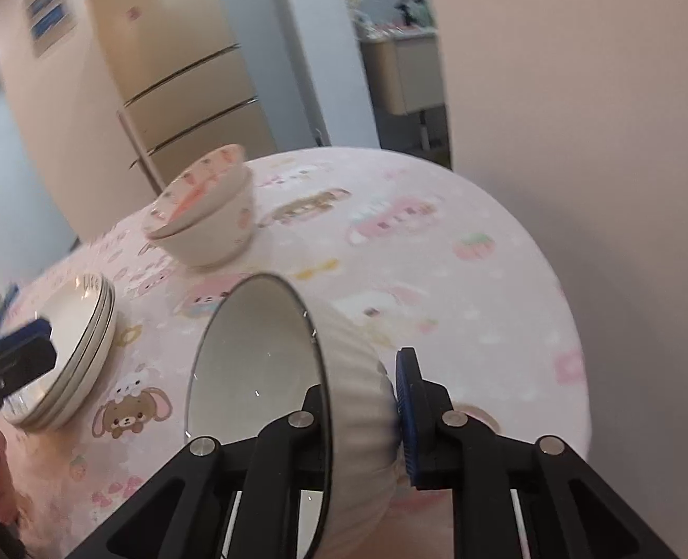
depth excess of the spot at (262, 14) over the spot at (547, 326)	109.0 centimetres
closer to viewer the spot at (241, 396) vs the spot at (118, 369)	the spot at (241, 396)
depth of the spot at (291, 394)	13.0 centimetres
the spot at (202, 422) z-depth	13.1 centimetres
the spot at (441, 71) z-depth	131.7 centimetres
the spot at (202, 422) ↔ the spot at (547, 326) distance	19.5 centimetres
